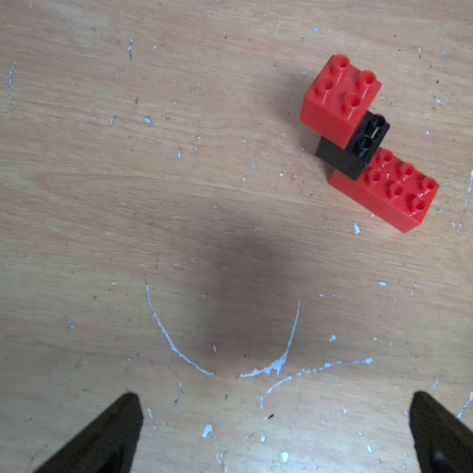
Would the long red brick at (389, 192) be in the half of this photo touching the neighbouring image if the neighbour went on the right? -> yes
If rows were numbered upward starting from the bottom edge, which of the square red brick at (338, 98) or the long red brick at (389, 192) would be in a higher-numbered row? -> the square red brick
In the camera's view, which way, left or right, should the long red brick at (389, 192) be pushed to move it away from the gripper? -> right
